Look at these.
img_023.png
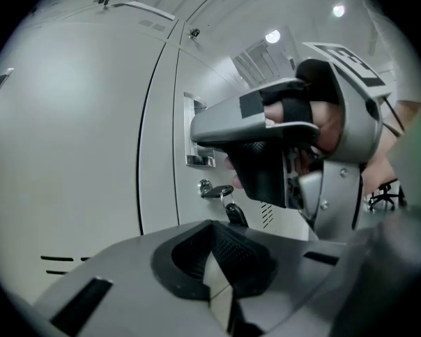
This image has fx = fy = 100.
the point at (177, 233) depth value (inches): 2.4
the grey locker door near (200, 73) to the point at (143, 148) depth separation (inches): 3.5
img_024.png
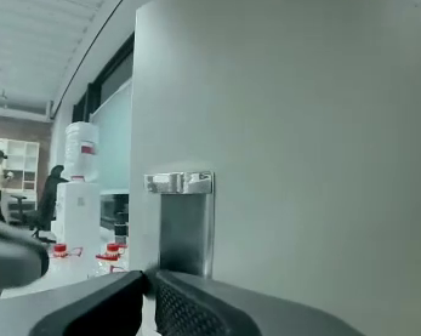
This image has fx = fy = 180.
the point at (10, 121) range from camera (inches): 91.1
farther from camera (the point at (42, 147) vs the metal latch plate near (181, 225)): point at (42, 147)
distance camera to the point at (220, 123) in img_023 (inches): 3.5
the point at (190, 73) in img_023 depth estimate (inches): 5.7
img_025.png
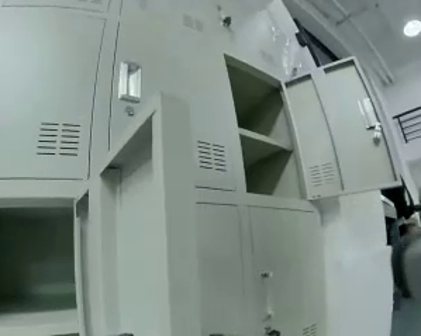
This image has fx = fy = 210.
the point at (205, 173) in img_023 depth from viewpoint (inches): 4.8
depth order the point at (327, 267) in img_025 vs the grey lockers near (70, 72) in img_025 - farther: point at (327, 267) in img_025
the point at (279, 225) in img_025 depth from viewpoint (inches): 19.6
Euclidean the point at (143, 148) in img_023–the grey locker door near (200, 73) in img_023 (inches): 7.8
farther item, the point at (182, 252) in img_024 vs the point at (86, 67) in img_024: point at (86, 67) in img_024
